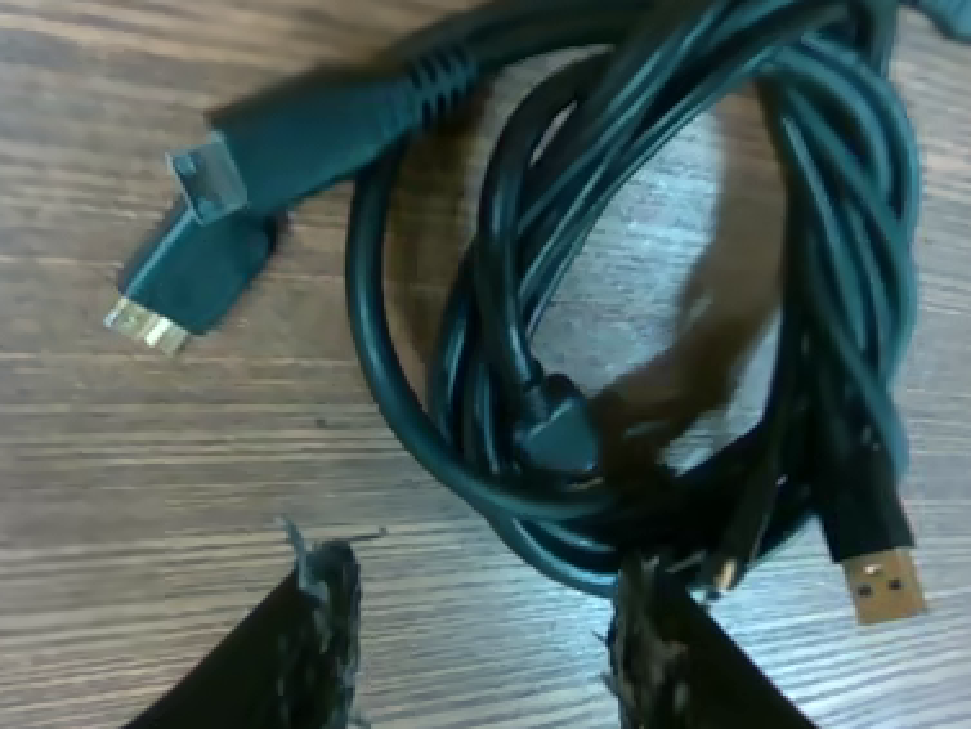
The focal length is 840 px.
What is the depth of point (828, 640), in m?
0.238
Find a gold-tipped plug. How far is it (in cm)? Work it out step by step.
Pixel: (148, 328)
Endpoints: (112, 310), (181, 345)
Apparent size = √((181 - 112)² + (345 - 310)²) = 77 px
True size ≈ 1.2 cm
Distance = focal length × true size / apparent size = 840 × 1.2 / 77 = 13.1 cm
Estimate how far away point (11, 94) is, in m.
0.115
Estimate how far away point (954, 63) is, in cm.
19.5
